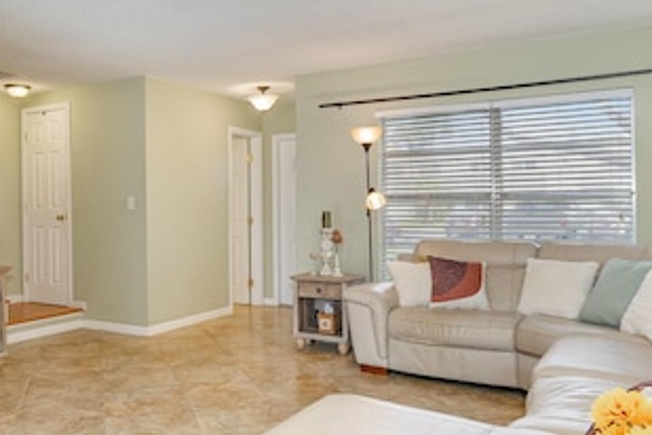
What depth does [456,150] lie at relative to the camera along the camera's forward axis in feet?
17.3

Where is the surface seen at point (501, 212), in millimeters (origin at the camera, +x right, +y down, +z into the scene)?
(1300, -49, 5181)

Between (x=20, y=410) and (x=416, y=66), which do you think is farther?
(x=416, y=66)

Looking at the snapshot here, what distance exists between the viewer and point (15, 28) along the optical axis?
384 cm

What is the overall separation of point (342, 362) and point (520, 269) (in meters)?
1.41

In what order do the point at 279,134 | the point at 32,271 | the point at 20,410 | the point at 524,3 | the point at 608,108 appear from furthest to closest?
1. the point at 279,134
2. the point at 32,271
3. the point at 608,108
4. the point at 524,3
5. the point at 20,410

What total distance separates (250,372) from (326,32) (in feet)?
8.06

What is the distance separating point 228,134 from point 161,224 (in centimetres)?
154

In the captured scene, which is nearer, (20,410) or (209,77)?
(20,410)

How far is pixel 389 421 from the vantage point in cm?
217

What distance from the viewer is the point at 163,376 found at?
4202 millimetres

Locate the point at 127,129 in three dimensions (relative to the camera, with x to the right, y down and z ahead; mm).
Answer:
(-1871, -825, 5541)

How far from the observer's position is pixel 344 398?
2391mm

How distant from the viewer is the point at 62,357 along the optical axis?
4.63 metres

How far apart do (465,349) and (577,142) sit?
183cm

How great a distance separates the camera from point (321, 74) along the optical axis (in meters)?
5.70

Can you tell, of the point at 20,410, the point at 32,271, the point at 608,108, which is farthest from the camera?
the point at 32,271

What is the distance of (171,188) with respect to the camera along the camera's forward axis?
5807mm

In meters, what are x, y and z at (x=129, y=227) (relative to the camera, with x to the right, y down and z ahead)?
(-1.85, 0.09, 5.55)

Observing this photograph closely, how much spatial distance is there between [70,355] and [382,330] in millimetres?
2448

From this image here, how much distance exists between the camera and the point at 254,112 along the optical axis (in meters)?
7.23

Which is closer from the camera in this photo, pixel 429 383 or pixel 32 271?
pixel 429 383

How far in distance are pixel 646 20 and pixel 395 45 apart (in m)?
1.62
